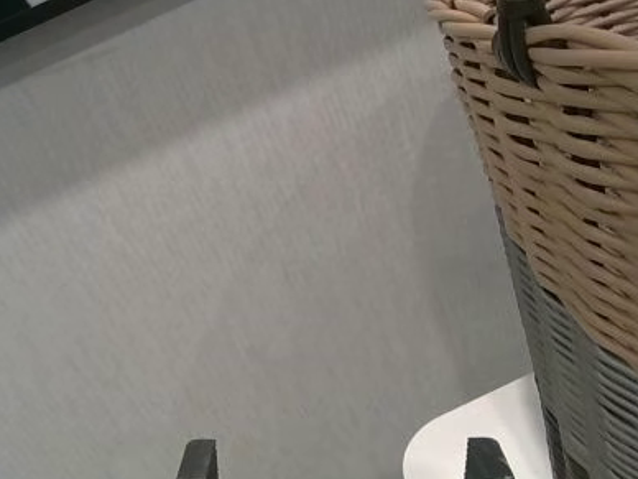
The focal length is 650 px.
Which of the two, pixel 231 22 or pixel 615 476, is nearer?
pixel 615 476

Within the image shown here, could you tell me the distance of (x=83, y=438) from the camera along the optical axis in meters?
0.613

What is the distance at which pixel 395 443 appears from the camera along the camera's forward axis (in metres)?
0.705

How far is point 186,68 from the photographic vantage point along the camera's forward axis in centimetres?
50.2

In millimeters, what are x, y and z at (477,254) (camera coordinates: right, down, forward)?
(153, 15, 628)

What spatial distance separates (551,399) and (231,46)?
345 mm

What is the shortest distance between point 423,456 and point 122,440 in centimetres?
30.1

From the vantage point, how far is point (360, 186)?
0.575 meters

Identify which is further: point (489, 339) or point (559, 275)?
point (489, 339)

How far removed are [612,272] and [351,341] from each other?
0.429 meters

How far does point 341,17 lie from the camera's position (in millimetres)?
514

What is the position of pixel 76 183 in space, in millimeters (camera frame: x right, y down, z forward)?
(-196, -45, 517)

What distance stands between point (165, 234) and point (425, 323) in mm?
269

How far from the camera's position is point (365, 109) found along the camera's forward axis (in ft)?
1.799

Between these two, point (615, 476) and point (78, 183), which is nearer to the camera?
point (615, 476)

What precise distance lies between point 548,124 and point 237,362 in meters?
0.455

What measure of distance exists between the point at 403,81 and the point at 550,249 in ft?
1.049

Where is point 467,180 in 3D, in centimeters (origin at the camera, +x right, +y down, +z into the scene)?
(13.5, -5.3, 59.5)

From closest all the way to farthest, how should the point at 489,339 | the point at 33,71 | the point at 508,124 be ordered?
1. the point at 508,124
2. the point at 33,71
3. the point at 489,339

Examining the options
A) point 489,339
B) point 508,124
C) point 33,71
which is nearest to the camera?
point 508,124

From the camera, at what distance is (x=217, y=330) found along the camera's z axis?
1.967 ft

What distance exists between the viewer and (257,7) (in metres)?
0.497

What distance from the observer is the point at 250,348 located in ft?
2.022
